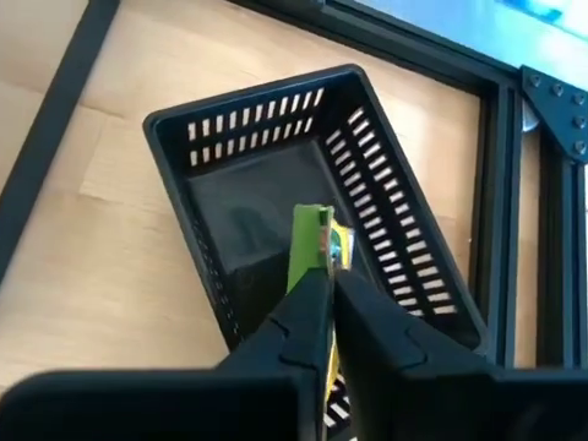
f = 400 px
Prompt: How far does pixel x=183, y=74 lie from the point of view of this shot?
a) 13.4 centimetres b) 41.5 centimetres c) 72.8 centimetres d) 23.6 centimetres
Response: d) 23.6 centimetres

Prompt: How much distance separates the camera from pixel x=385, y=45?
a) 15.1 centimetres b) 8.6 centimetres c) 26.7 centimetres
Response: c) 26.7 centimetres

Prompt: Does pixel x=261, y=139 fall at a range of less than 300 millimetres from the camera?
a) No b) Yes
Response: b) Yes

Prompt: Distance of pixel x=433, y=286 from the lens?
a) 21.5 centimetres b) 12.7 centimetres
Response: a) 21.5 centimetres

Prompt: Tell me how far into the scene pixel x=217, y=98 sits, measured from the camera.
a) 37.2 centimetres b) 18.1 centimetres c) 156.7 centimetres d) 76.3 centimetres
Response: b) 18.1 centimetres

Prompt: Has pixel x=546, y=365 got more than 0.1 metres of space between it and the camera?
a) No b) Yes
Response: b) Yes

